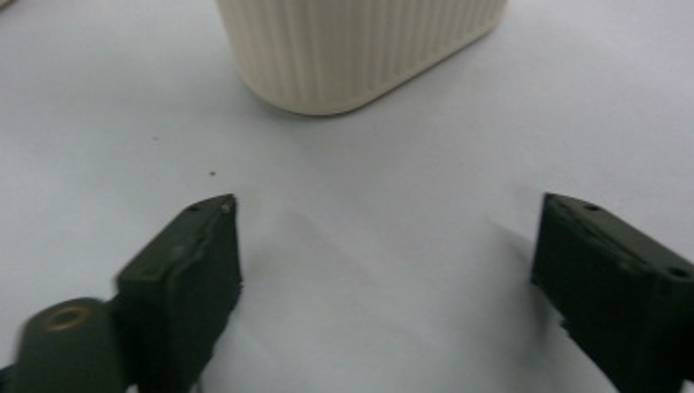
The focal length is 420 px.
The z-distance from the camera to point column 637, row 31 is 14.0 centimetres.
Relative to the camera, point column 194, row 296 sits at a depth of 6.9 centimetres.
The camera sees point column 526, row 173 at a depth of 11.7 centimetres.
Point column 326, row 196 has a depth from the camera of 11.5 centimetres.
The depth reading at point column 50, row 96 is 13.2 centimetres.
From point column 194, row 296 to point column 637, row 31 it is 16.1 centimetres.
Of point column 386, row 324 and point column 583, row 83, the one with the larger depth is point column 583, row 83.
